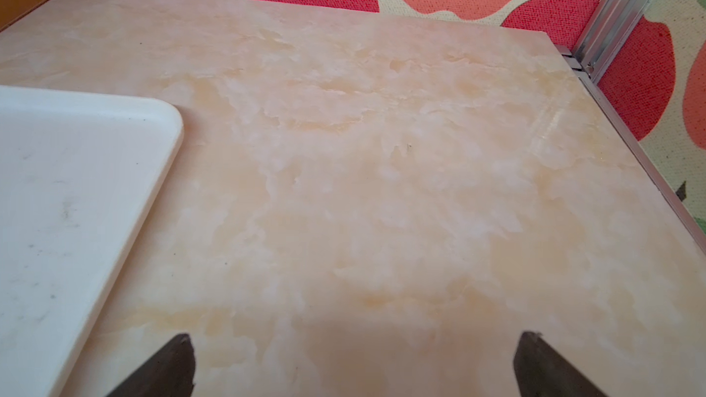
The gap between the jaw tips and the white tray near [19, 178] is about 229 millimetres.
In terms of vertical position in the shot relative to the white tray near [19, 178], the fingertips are further down.
